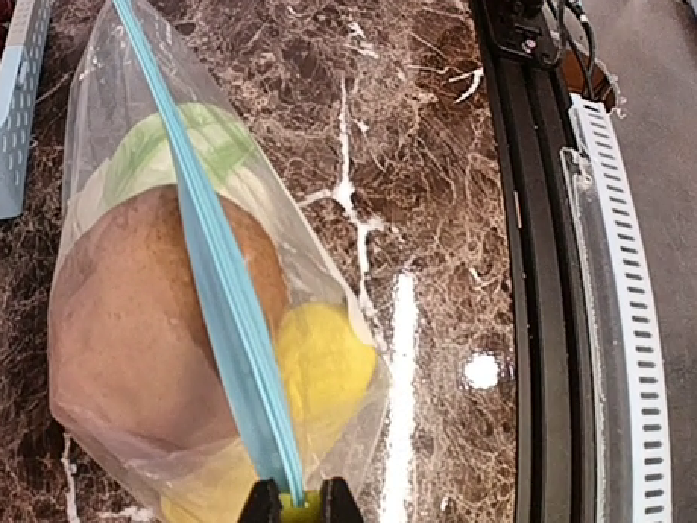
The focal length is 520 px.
the spot at pixel 592,438 distance from viewpoint (cm) ... 29
the black rail @ 545,237 distance from lens (cm) ... 34
camera range to the light-blue zipper @ 214,268 (cm) ... 10
the yellow banana @ 325,367 camera depth (cm) ... 15
